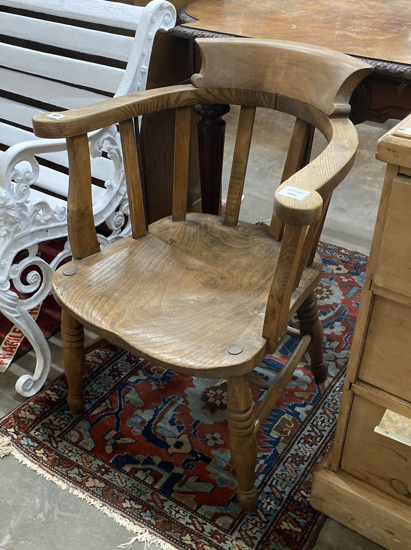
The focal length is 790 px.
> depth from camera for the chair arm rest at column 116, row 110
about 1.55 metres
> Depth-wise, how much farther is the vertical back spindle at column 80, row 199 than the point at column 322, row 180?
about 0.26 metres
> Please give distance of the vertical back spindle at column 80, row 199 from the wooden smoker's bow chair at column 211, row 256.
about 0.30 metres
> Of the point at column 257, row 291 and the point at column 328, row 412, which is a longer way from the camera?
the point at column 328, row 412
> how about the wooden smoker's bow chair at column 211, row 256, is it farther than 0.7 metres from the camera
yes
